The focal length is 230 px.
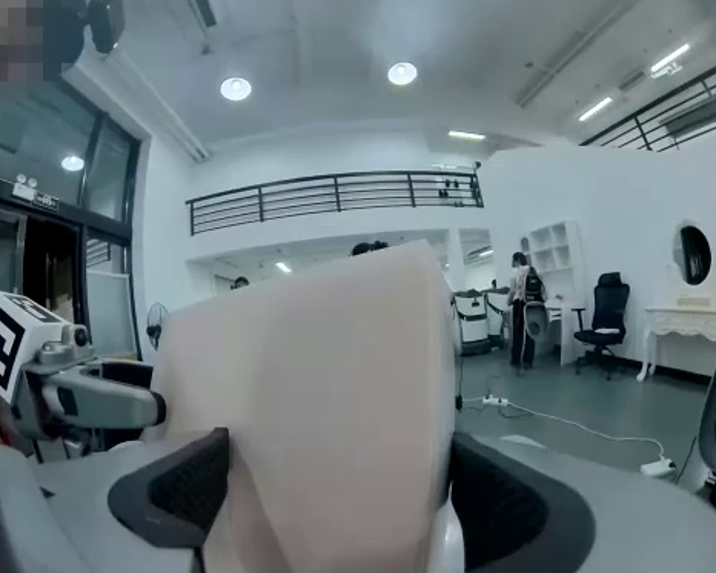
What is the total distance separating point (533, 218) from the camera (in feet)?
10.74

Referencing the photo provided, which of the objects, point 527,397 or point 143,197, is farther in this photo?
point 143,197

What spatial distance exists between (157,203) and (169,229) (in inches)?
20.62

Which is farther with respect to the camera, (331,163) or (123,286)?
(331,163)

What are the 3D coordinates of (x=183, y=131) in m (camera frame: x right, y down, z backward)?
(-3.280, -3.192, -3.492)

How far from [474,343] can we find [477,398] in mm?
1770

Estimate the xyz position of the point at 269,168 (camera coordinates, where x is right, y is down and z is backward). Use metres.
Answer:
(-1.787, -2.527, -4.487)

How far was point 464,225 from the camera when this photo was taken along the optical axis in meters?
4.60

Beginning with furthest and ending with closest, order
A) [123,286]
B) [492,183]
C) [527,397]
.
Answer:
[492,183] → [123,286] → [527,397]

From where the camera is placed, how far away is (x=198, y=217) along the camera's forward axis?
4.16m

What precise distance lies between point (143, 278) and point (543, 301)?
555.7 cm

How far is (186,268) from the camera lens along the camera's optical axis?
12.764ft

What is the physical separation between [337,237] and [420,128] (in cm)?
345.8

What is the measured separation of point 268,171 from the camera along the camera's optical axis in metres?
4.47

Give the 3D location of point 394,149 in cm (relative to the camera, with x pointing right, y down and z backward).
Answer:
(82.6, -304.9, -490.9)

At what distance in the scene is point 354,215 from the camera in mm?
4408

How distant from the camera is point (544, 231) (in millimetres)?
3014

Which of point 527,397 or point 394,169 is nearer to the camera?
point 527,397

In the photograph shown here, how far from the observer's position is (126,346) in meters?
2.38

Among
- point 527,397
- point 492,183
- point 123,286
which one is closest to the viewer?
point 527,397

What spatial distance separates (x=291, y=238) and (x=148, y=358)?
124.98 inches

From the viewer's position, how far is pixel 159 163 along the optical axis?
317.6cm

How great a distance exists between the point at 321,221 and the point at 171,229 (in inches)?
112.00
